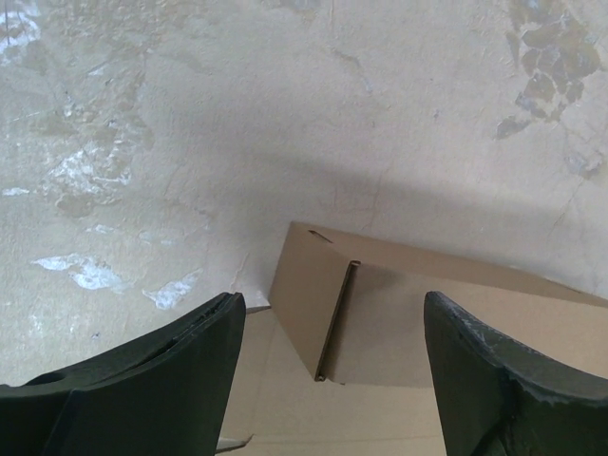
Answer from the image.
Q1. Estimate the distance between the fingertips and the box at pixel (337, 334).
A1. Distance is 16mm.

